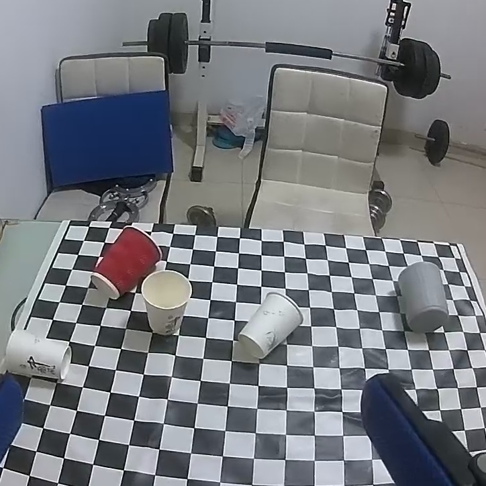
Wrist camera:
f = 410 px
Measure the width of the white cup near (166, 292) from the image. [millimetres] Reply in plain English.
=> 64 mm, roughly.
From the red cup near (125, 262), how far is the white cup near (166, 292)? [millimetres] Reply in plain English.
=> My estimate is 111 mm.
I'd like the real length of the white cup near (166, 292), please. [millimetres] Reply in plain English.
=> It's 103 mm long.
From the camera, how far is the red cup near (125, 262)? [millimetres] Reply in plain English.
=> I'd estimate 696 mm.
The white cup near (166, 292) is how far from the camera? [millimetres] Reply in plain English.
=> That's 626 mm.
